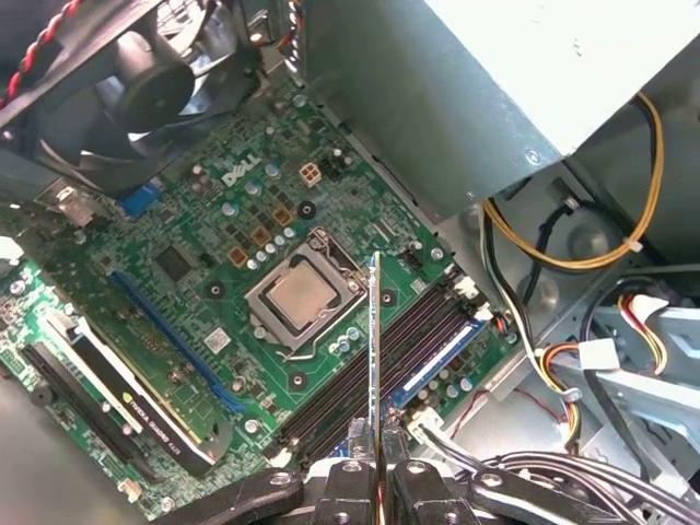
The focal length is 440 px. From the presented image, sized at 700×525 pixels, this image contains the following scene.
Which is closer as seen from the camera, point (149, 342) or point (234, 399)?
point (149, 342)

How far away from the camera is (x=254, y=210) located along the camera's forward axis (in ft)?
0.889

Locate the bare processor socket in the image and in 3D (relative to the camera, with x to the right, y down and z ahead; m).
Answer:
[303,296], at (-0.028, 0.017, 0.266)

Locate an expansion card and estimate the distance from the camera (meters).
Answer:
(119, 394), 0.191 meters

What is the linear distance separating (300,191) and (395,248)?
0.071 metres

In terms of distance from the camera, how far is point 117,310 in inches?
8.66

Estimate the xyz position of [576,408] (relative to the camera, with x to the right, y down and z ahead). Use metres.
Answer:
(0.134, 0.082, 0.253)

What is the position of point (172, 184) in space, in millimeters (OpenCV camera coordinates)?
(-109, -52, 267)

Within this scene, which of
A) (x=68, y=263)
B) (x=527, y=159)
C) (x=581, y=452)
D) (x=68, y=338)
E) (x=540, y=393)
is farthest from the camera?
(x=540, y=393)

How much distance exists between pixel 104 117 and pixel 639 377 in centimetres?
25.4

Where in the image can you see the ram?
(375, 328)

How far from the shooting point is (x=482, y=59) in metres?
0.140

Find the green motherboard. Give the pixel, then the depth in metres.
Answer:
(196, 283), 0.266 metres

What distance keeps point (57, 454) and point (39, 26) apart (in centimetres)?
22.3

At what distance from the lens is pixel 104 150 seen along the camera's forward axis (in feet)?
0.608

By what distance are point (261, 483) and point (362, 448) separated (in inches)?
1.45

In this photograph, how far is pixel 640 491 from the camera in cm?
20.5

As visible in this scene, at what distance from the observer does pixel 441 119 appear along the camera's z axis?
18.7cm

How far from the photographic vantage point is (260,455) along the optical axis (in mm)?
263

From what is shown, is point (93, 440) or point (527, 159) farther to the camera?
point (93, 440)

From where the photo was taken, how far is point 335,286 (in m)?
0.270
